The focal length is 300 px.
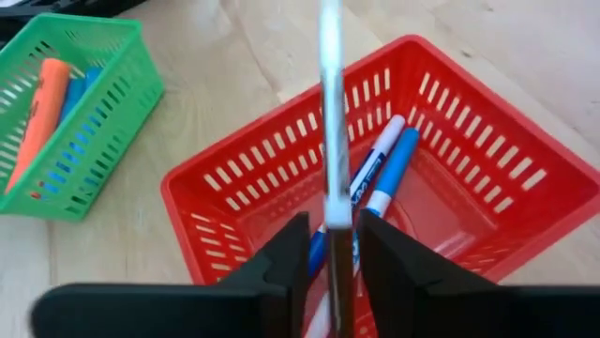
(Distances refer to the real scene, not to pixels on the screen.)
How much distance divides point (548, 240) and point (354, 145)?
0.107 m

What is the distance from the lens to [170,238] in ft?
0.615

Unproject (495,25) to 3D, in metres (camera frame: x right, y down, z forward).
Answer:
(0.139, -0.102, 0.215)

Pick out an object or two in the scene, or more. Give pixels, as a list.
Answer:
- thin pale marker (330, 113)

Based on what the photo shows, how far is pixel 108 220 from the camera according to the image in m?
0.202

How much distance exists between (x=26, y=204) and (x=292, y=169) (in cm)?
15.8

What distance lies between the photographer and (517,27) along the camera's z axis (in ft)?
0.692

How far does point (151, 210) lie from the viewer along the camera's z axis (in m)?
0.199

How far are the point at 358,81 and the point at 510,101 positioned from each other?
0.346 ft

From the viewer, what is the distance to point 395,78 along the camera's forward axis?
0.164 metres

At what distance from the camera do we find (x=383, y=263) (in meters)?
0.077

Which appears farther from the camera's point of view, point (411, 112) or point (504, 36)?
point (504, 36)

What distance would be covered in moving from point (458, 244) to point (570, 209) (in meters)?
0.053

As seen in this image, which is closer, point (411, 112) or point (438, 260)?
point (438, 260)

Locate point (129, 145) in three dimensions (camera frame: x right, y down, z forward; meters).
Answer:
(-0.129, -0.017, 0.229)

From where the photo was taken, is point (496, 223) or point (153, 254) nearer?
point (496, 223)

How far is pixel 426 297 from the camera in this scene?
57mm

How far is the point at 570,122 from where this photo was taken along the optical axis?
173mm
